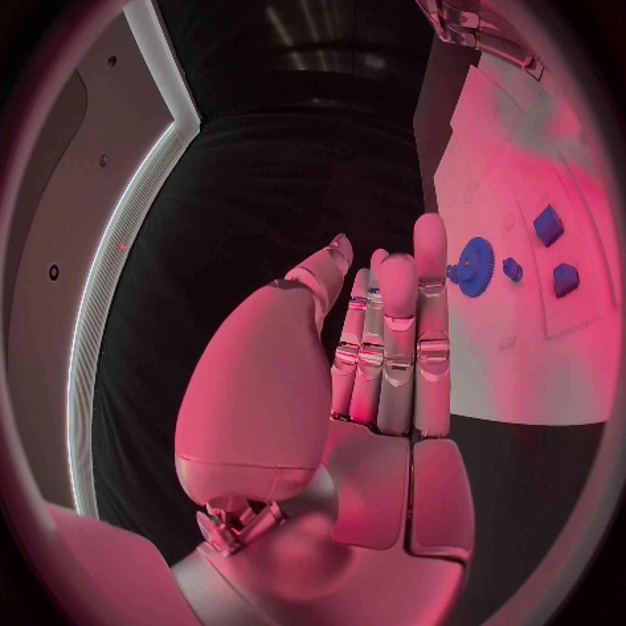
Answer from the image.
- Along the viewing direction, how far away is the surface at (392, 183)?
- around 78.1 centimetres
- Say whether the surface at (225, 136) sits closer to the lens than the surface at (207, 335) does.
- no
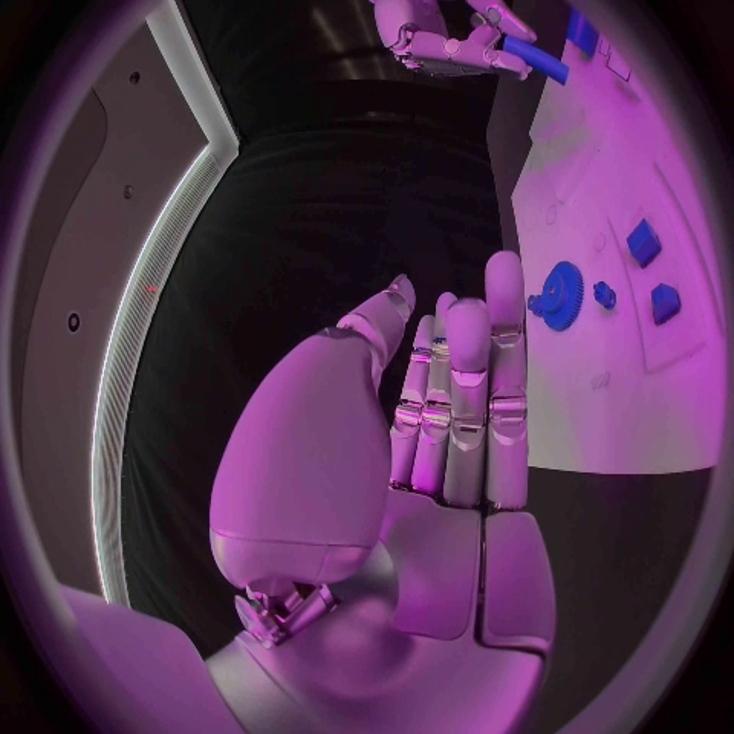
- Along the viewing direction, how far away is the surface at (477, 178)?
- around 80.7 centimetres
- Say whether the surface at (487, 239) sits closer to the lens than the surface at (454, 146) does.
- yes
